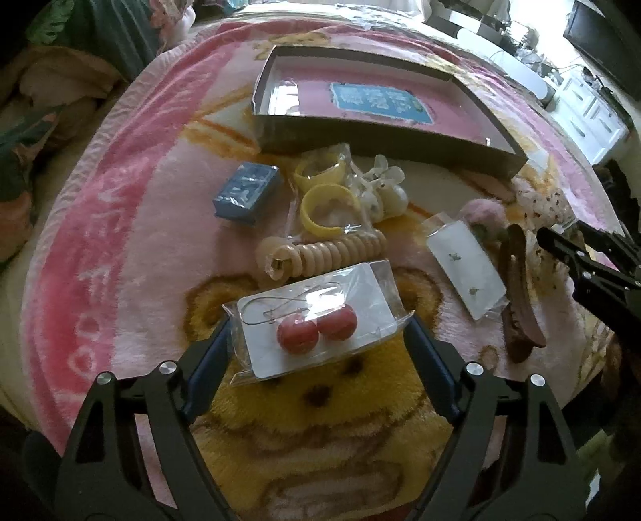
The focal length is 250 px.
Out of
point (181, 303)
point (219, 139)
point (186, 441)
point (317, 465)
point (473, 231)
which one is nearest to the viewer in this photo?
point (186, 441)

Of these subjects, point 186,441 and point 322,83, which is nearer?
point 186,441

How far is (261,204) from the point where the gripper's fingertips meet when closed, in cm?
7.6

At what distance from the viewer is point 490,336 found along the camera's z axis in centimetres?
12.9

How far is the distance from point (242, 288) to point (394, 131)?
0.536ft

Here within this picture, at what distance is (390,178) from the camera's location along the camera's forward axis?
15.5 cm

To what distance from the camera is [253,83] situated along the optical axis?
0.264 metres

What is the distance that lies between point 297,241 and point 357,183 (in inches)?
2.09

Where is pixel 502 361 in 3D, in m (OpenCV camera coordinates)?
(0.124, 0.072, 0.122)

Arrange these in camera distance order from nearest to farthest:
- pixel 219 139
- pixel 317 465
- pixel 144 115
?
pixel 317 465, pixel 219 139, pixel 144 115

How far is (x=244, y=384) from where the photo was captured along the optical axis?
109 mm

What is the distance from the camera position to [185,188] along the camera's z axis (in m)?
0.171

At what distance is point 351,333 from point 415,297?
0.059 m

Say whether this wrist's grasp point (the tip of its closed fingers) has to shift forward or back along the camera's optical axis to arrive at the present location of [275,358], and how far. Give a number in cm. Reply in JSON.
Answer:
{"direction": "back", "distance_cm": 3.0}

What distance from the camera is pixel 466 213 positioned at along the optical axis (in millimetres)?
159

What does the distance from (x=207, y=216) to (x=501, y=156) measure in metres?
0.284

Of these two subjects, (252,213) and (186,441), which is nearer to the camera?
(186,441)

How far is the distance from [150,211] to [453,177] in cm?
27.0

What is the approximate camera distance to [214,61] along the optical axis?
1.009ft

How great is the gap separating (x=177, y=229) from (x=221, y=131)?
0.121m

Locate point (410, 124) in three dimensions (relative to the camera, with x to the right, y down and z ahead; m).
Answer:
(0.103, -0.150, 0.240)

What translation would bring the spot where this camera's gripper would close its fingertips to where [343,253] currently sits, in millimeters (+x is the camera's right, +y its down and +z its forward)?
(14, -36, 8)

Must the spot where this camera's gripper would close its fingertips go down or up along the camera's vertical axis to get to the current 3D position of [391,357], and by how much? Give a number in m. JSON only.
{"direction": "down", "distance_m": 0.021}

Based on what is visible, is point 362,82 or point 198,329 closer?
point 198,329

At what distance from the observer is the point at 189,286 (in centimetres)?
13.3

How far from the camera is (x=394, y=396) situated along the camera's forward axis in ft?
0.367

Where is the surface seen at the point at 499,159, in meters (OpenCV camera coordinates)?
(0.192, -0.102, 0.198)
